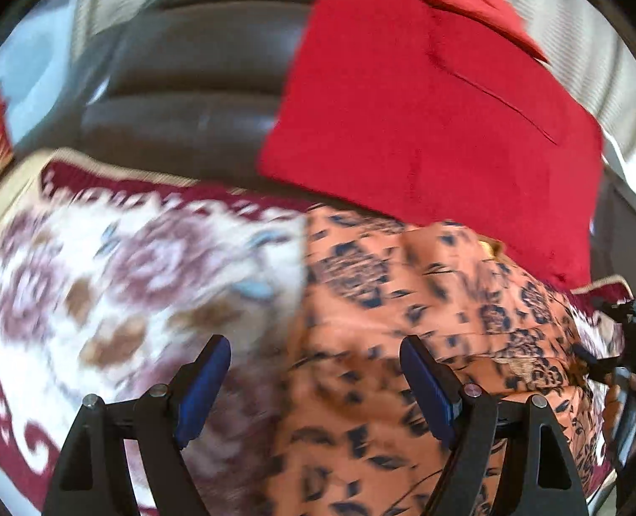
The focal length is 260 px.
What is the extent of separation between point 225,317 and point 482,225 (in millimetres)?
446

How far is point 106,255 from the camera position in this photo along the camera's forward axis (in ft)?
0.726

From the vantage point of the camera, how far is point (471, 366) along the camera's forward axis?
0.190 meters

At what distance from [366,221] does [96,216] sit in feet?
1.222

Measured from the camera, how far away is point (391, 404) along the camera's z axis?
0.155 m

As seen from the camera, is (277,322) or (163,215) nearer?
(277,322)

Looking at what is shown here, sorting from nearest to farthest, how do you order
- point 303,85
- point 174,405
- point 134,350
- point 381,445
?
point 174,405
point 381,445
point 134,350
point 303,85

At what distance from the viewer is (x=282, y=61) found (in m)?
0.349

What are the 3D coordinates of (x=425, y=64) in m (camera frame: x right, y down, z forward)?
(0.209, -0.380, 0.370)

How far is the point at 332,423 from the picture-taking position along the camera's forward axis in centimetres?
13.8

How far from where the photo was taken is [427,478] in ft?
0.391

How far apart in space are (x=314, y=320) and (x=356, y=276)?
65 millimetres

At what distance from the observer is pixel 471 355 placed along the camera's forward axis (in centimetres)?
19.7

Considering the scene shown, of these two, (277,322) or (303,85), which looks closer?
(277,322)

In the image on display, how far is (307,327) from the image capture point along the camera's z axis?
0.606 feet

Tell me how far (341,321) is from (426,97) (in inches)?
16.86

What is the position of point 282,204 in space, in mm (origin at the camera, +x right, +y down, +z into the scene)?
(-47, -73, 346)

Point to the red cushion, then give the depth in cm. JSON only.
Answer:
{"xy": [432, 120], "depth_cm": 37.9}
